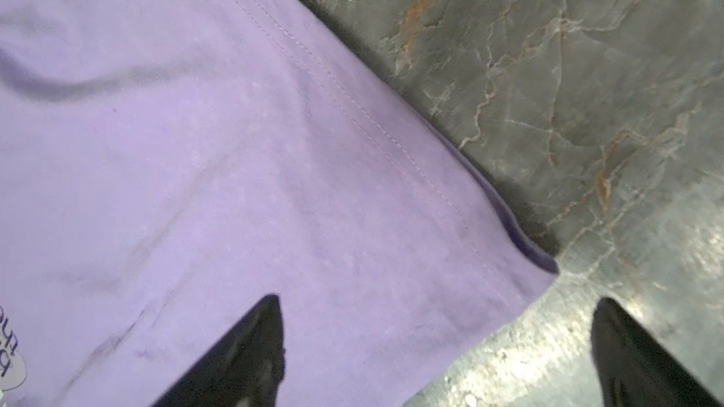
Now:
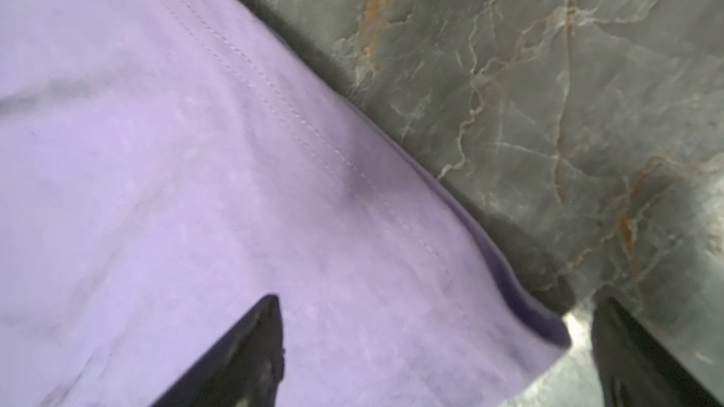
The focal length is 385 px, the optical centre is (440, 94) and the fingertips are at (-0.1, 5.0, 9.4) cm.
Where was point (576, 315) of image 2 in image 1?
[564, 256]
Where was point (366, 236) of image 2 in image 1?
[398, 195]
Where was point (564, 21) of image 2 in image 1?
[558, 29]
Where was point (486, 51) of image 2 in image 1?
[499, 49]
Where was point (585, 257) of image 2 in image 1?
[571, 208]
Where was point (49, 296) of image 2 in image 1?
[109, 255]
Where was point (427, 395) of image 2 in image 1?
[444, 322]
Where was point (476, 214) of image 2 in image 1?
[488, 177]
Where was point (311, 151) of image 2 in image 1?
[358, 125]
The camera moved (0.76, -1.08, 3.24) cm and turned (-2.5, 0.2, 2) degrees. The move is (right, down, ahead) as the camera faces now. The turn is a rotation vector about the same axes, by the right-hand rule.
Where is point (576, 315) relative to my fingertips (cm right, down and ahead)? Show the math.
In image 1: (564, 256)
Lens distortion: small
Without the rotation = (564, 256) rotated by (2.5, -0.2, -2) degrees = (566, 232)
Shift in y = 232 − 315 = -83 px
Pixels from centre = 232 − 94 = 138 px
Depth = (focal length × move down − pixels from centre × move ahead) ÷ shift = (385 × (-1.08) − 138 × 3.24) ÷ (-83) = (-415.8 − 447.12) ÷ (-83) = -862.92 ÷ (-83) = 10.4 cm
Right of the camera ≈ 3.7 cm
Down from the camera ≈ 5.6 cm
Offset = (right, down, depth) − fingertips = (3.7, 5.6, 10.4) − (-0.1, 5.0, 9.4) = (3.8, 0.6, 1.0) cm
Is that point where the fingertips would close? maybe
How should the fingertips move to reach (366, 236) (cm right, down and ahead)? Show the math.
In image 1: (398, 195)
Lens distortion: small
Without the rotation = (398, 195) rotated by (2.5, -0.2, -2) degrees = (400, 179)
Shift in y = 179 − 236 = -57 px
Pixels from centre = 179 − 94 = 85 px
Depth = (focal length × move down − pixels from centre × move ahead) ÷ shift = (385 × (-1.08) − 85 × 3.24) ÷ (-57) = (-415.8 − 275.4) ÷ (-57) = -691.2 ÷ (-57) = 12.1 cm
Right of the camera ≈ -2.3 cm
Down from the camera ≈ 4.2 cm
Offset = (right, down, depth) − fingertips = (-2.3, 4.2, 12.1) − (-0.1, 5.0, 9.4) = (-2.2, -0.8, 2.7) cm
Is that point where the fingertips would close? no
